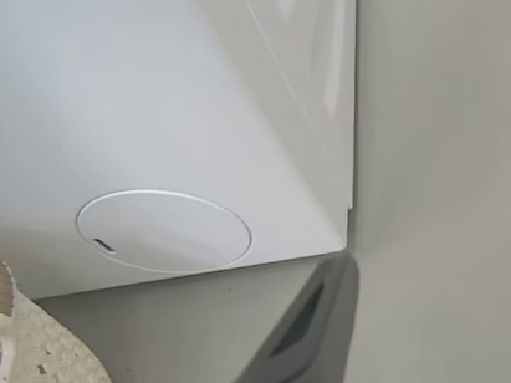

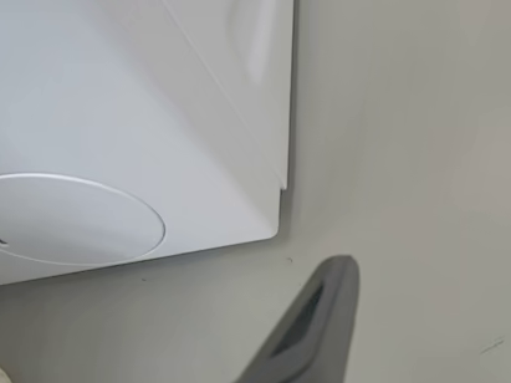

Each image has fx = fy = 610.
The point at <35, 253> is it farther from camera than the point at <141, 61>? yes
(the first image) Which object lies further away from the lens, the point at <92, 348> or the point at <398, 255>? the point at <92, 348>
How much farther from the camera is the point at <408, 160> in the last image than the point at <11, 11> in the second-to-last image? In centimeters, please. 10.7 centimetres
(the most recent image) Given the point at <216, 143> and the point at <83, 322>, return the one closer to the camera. the point at <216, 143>
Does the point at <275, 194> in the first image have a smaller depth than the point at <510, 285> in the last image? no
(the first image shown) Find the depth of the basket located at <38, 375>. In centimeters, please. 38.0 centimetres
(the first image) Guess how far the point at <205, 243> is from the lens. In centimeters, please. 42.3 centimetres
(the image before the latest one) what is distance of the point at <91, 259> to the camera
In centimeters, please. 45.1 centimetres
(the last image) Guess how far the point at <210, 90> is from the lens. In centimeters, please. 32.1 centimetres
